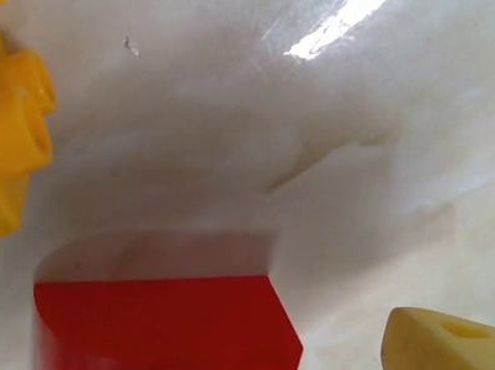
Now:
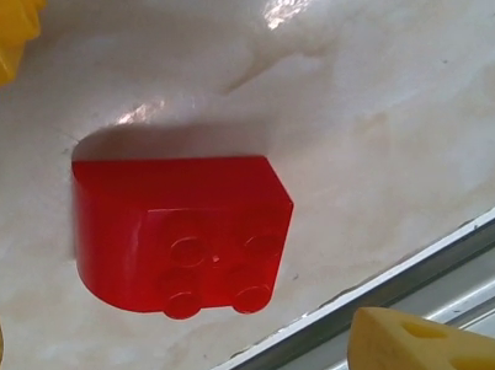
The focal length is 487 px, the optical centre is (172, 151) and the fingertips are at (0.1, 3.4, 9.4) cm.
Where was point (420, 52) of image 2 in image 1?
[492, 135]
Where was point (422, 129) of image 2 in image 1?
[493, 218]
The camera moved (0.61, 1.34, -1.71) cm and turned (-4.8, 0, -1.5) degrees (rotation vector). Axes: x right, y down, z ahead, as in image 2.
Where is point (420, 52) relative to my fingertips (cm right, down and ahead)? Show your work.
Match in image 1: (492, 135)
Lens distortion: small
Without the rotation = (492, 135) rotated by (4.8, 0, 1.5) degrees = (495, 102)
Shift in x = 495 - 420 = 75 px
Pixels from centre = 495 - 172 = 323 px
Depth = (focal length × move right - pixels from centre × move ahead) / shift = (487 × 0.61 - 323 × (-1.71)) / 75 = (297.07 - (-552.33)) / 75 = 849.4 / 75 = 11.3 cm
Right of the camera = (x - centre x) × depth / focal length = (420 - 172) × 11.3 / 487 = 5.8 cm
Down from the camera = (y - centre y) × depth / focal length = (52 - 151) × 11.3 / 487 = -2.3 cm
Offset = (right, down, depth) - fingertips = (5.8, -2.3, 11.3) - (0.1, 3.4, 9.4) = (5.7, -5.7, 1.9) cm
If I closed now, would that point be between the fingertips? no
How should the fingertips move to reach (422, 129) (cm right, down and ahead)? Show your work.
Match in image 1: (493, 218)
Lens distortion: small
Without the rotation = (493, 218) rotated by (4.8, 0, 1.5) degrees = (489, 185)
Shift in x = 489 - 422 = 67 px
Pixels from centre = 489 - 172 = 317 px
Depth = (focal length × move right - pixels from centre × move ahead) / shift = (487 × 0.61 - 317 × (-1.71)) / 67 = (297.07 - (-542.07)) / 67 = 839.14 / 67 = 12.5 cm
Right of the camera = (x - centre x) × depth / focal length = (422 - 172) × 12.5 / 487 = 6.4 cm
Down from the camera = (y - centre y) × depth / focal length = (129 - 151) × 12.5 / 487 = -0.6 cm
Offset = (right, down, depth) - fingertips = (6.4, -0.6, 12.5) - (0.1, 3.4, 9.4) = (6.3, -4.0, 3.1) cm
If I closed now, would that point be between the fingertips? no
